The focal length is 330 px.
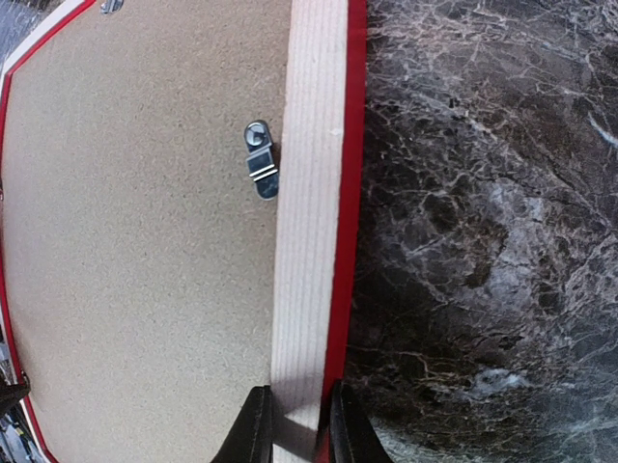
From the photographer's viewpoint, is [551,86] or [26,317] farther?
[26,317]

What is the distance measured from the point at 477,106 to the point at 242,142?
0.071 meters

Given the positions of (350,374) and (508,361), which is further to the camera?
(350,374)

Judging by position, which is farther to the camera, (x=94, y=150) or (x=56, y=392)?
(x=56, y=392)

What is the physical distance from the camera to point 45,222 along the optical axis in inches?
6.28

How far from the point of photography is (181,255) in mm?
113

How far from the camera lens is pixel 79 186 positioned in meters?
0.139

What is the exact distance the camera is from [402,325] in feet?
0.298

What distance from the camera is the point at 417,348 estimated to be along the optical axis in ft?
0.293

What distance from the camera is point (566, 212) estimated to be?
6.9 cm

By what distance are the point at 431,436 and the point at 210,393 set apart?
3.26 inches

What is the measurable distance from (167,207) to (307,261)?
62 millimetres

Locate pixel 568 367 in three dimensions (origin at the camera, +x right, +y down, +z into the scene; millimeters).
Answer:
(78, 40, 69)

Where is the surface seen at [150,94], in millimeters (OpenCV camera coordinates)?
(-60, -55, 115)

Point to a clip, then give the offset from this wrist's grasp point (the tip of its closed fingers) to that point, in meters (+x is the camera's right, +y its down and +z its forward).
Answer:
(258, 159), offset (-0.013, -0.073, 0.002)

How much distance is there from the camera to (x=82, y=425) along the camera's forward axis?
6.93 inches

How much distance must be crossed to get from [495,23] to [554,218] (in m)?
0.058

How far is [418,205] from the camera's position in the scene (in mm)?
87
